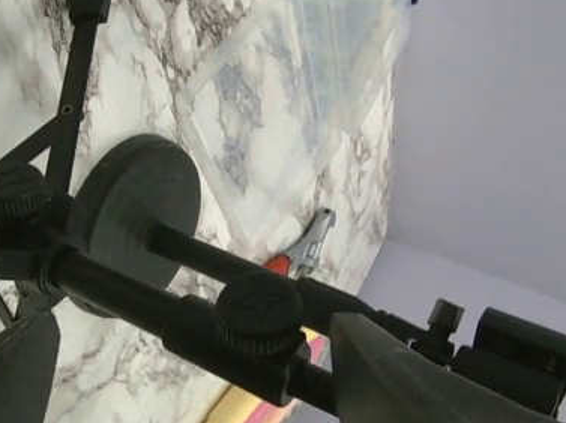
Pick the nearer of pixel <358, 45> and pixel <467, 216>.
Pixel <358, 45> is closer.
Pick the nearer of pixel <517, 92> and pixel <185, 257>.
Pixel <185, 257> is closer.
Pick the nearer of pixel <415, 125> and pixel <107, 110>.
Pixel <107, 110> is closer.
